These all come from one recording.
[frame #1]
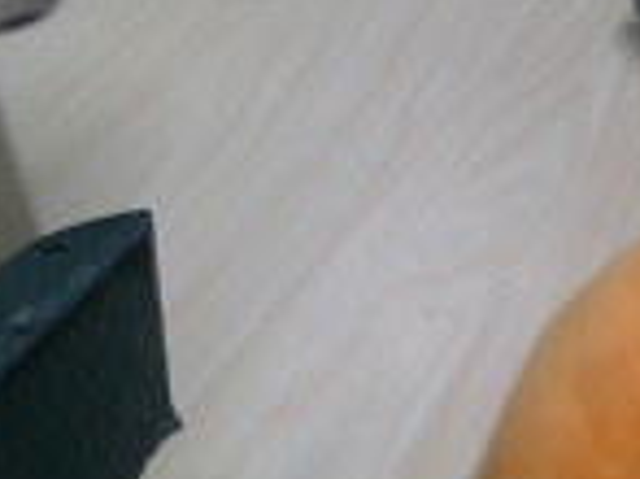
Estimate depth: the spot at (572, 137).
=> 34.4 cm
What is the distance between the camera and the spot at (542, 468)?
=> 16.1 cm
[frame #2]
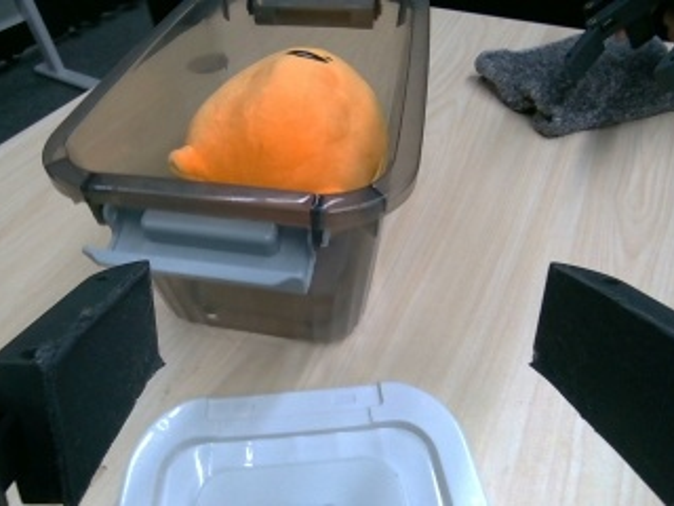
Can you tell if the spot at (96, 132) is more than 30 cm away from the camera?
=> no
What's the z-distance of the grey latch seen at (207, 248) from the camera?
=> 18.4 cm
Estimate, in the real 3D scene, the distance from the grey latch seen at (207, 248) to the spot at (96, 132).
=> 9.2 cm
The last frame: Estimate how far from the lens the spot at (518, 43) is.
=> 53.5 cm
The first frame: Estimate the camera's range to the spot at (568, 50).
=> 38.6 cm
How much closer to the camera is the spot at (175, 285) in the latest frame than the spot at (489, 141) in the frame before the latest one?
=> 10.6 cm
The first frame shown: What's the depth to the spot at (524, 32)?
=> 39.9 cm
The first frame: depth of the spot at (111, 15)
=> 45.6 cm
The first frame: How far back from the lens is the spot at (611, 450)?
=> 15.3 cm
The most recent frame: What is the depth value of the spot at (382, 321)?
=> 28.6 cm
